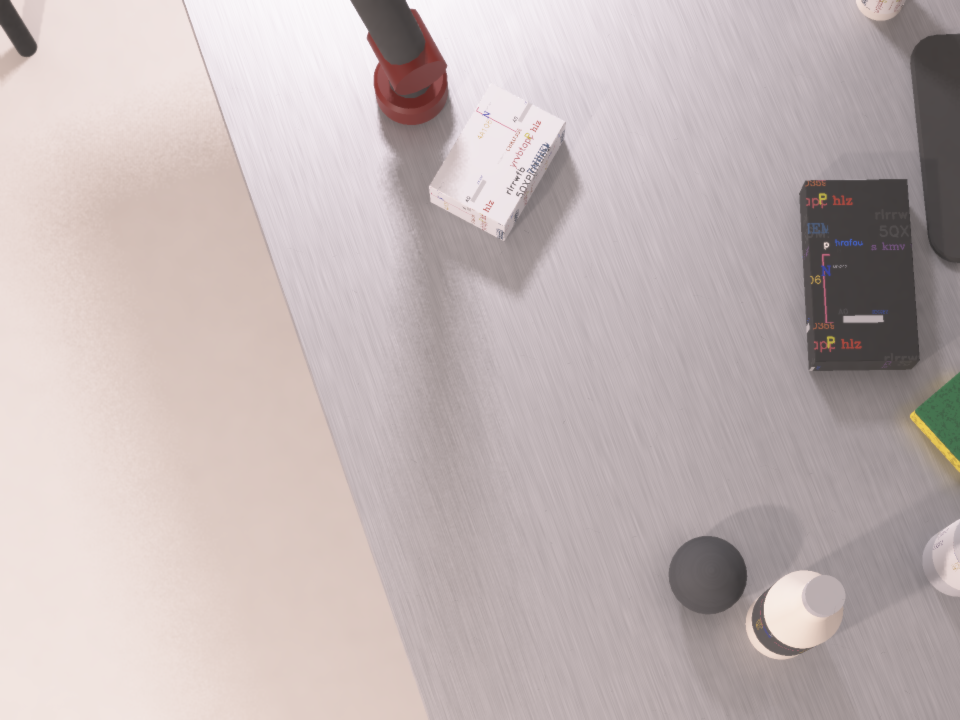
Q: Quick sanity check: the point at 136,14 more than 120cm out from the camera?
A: yes
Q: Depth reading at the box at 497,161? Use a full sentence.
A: The camera's distance to the box at 497,161 comes out to 166cm.
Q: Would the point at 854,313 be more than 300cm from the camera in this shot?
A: no
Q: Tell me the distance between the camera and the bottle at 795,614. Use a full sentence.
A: Measured from the camera, the bottle at 795,614 is 143cm away.
